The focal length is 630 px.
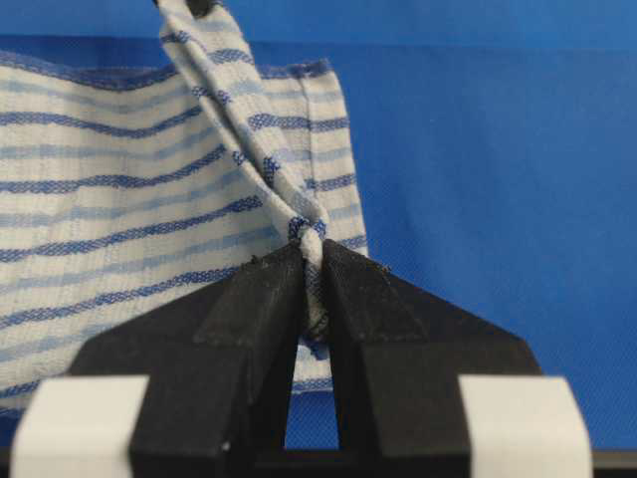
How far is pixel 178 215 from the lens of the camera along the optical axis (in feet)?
0.77

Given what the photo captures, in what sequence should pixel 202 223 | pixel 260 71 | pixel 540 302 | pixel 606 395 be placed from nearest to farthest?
pixel 606 395, pixel 540 302, pixel 202 223, pixel 260 71

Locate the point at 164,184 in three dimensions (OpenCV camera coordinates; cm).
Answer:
(-5.5, -1.9, 24.3)

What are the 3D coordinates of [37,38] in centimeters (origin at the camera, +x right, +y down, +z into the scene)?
(-11.7, -8.5, 27.2)

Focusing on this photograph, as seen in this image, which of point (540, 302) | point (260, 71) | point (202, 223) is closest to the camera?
point (540, 302)

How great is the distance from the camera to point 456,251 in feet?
0.83

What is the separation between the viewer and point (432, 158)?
0.27 m

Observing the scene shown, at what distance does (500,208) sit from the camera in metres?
0.27

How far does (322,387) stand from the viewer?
0.22 meters

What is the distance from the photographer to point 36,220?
0.763 feet

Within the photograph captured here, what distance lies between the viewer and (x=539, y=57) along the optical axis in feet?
0.99

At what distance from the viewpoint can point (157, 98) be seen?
25.6 cm

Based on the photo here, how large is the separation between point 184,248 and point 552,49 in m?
0.20

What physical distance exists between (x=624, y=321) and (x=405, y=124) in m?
0.19

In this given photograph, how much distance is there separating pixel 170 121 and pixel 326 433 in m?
0.13

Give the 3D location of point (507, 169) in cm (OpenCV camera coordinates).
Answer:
(8.7, -2.8, 27.4)

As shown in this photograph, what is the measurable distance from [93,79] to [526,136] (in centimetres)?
18.8

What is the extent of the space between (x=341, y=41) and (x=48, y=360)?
232 millimetres

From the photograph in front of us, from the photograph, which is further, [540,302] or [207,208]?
[207,208]

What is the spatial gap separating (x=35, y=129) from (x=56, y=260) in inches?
2.16

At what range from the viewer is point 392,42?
0.30 m

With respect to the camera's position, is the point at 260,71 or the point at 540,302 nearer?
the point at 540,302

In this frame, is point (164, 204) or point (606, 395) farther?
point (164, 204)
